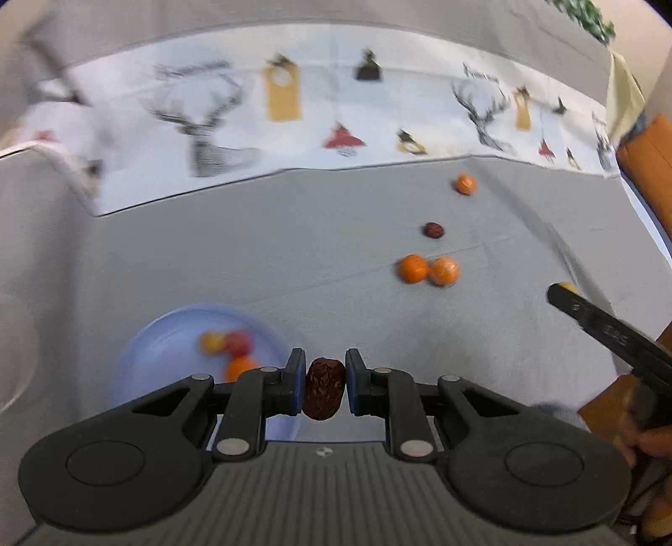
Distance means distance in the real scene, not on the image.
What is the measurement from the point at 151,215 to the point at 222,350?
255mm

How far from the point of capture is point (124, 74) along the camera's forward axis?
1.153 ft

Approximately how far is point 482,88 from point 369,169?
388 millimetres

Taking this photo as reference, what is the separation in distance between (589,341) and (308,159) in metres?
0.583

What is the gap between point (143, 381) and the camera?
0.921 ft

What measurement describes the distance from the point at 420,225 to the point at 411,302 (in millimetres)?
139

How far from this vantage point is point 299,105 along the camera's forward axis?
1.662 feet

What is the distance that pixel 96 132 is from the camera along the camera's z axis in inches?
14.69

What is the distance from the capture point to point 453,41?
479 millimetres

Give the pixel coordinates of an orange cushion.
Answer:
[649,160]

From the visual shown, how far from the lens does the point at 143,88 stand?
0.387 metres

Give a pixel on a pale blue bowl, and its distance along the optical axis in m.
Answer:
[168,335], 0.311 m

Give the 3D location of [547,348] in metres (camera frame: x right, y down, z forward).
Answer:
(0.322, 0.100, 0.365)

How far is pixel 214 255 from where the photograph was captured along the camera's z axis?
0.391 metres

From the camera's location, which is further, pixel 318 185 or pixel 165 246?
pixel 318 185

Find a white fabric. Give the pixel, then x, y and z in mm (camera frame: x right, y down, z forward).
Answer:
(336, 113), at (17, -317, 531)

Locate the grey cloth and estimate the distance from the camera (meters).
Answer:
(293, 261), 0.399 meters

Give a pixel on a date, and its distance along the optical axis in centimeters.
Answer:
(324, 394), 12.7 centimeters

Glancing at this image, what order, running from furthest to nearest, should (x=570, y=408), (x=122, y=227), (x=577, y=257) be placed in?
(x=577, y=257) > (x=122, y=227) > (x=570, y=408)

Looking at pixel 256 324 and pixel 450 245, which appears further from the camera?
pixel 450 245

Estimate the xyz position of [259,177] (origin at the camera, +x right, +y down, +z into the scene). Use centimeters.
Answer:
(-10.8, -16.5, 47.3)

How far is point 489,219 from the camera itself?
1.612ft

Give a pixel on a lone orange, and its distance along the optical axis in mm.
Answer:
(465, 183), 499 mm
